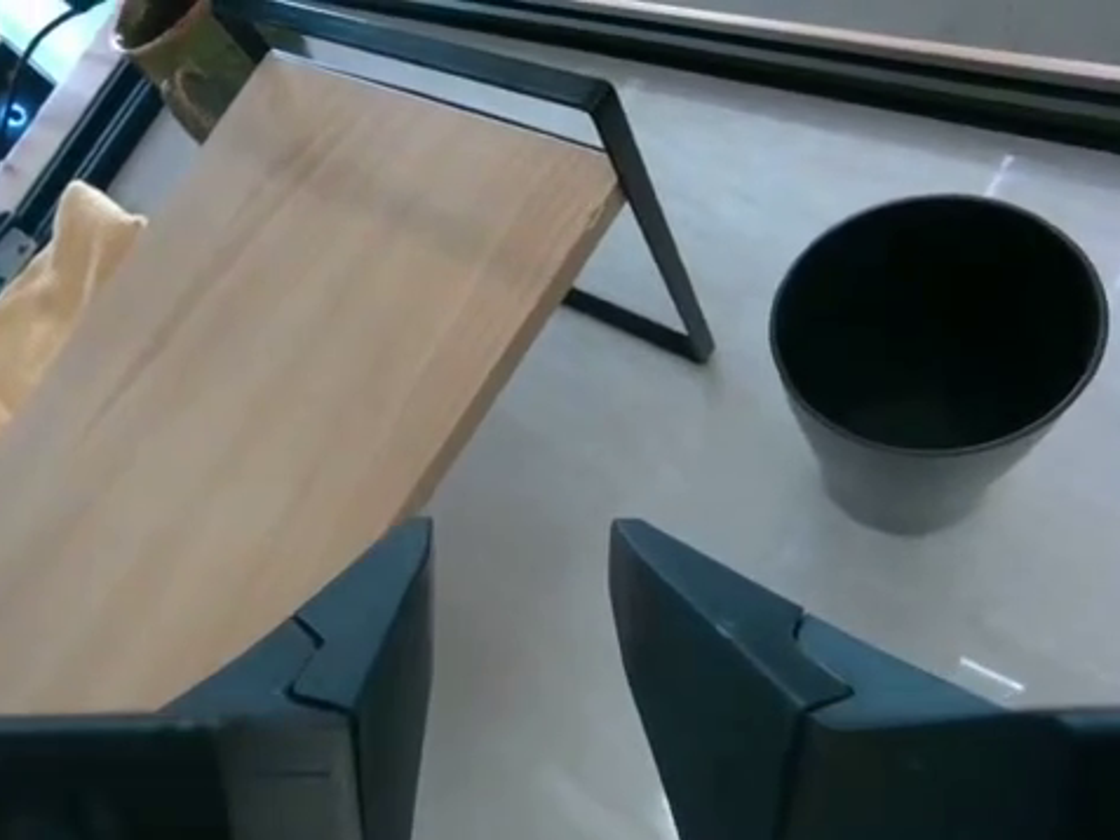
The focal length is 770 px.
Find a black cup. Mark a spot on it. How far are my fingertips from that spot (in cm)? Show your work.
Where the fingertips would meet: pixel (542, 548), depth ≈ 10.9 cm
Black cup: pixel (940, 353), depth ≈ 27.1 cm
Forward = object depth - fingertip depth = 27.1 - 10.9 = 16.2 cm
Right of the fingertips ≈ 15.8 cm
Down from the fingertips ≈ -4.2 cm
Straight-line distance = √(forward² + right² + down²) = √(16.2² + 15.8² + (-4.2)²) = 23.0 cm
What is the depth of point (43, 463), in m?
0.311
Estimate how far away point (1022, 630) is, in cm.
27.3
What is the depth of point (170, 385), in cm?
29.4
